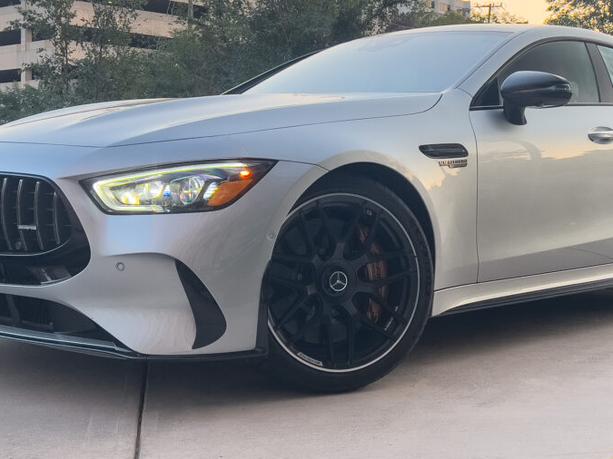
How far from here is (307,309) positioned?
147 inches

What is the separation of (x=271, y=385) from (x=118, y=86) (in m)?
17.1

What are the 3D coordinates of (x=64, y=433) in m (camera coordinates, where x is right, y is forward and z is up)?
(-0.79, 3.41, -0.67)

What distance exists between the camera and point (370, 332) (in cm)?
390

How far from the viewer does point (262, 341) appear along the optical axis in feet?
11.7

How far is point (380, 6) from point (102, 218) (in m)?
26.7

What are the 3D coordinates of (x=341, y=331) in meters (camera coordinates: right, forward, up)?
(0.13, 3.81, -0.38)

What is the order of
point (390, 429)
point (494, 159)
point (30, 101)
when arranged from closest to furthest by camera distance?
point (390, 429)
point (494, 159)
point (30, 101)

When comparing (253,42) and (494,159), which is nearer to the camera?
(494,159)

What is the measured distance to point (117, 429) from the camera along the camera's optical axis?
3457 millimetres

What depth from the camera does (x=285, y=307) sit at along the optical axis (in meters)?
3.69

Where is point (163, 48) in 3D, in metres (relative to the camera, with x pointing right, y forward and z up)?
(-4.70, 33.95, 5.98)

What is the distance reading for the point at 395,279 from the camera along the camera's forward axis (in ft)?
12.8

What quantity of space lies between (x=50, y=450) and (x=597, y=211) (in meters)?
2.81

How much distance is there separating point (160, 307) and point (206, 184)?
0.44m

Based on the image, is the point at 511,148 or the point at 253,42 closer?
the point at 511,148

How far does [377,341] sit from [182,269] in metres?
0.89

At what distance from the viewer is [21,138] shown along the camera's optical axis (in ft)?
12.9

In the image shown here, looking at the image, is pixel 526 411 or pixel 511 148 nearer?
pixel 526 411

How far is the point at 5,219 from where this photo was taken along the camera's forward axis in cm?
365

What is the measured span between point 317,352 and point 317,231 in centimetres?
45

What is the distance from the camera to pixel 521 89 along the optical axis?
4.32 metres

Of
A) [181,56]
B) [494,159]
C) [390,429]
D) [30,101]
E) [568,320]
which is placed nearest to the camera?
[390,429]
